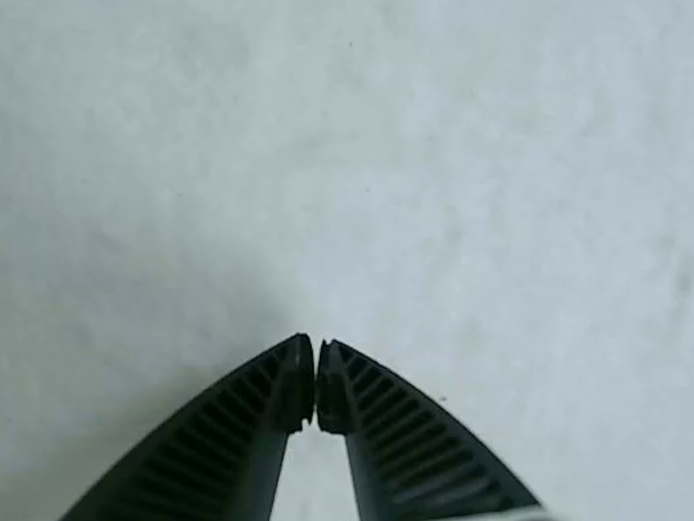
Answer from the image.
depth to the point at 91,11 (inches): 6
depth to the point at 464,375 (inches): 7
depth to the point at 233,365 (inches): 6
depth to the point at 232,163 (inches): 6
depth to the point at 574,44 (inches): 7
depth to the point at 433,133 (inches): 6
